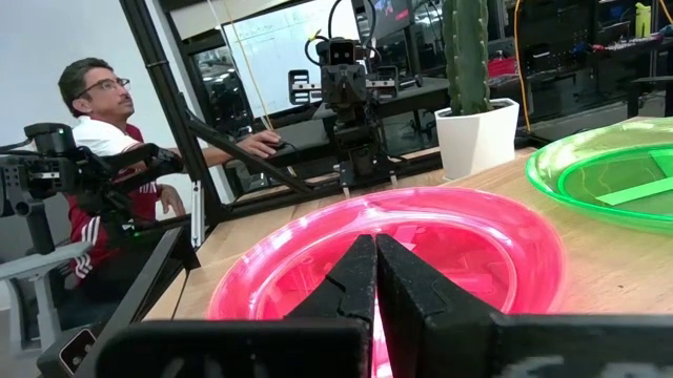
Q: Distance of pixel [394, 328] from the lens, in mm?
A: 79
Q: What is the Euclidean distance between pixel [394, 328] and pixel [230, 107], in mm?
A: 4060
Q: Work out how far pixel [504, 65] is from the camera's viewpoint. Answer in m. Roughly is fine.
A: 2.54
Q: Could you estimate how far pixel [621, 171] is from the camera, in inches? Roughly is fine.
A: 9
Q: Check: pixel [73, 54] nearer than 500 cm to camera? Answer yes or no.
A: Yes.
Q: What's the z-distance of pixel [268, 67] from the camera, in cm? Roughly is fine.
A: 344
